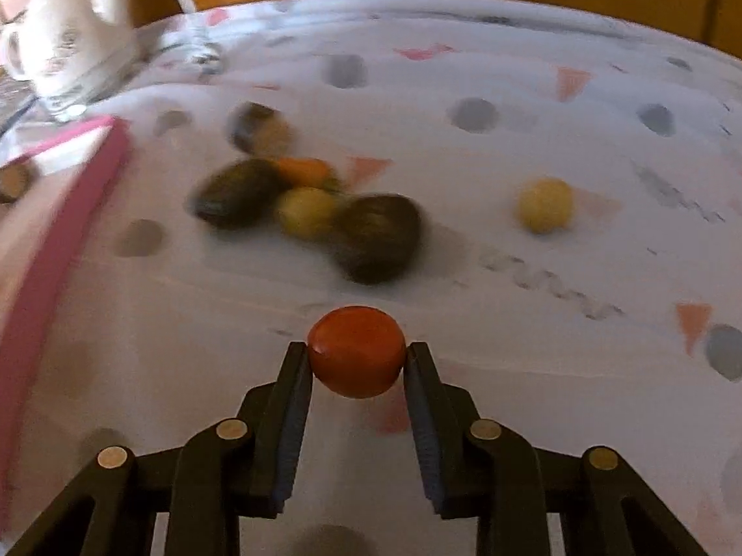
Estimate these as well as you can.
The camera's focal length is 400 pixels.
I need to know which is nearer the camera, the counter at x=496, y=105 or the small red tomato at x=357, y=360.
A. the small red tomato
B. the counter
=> A
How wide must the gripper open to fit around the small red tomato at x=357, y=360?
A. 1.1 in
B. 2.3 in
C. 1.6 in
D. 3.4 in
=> A
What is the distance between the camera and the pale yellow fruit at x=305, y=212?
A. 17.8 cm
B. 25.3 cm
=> A
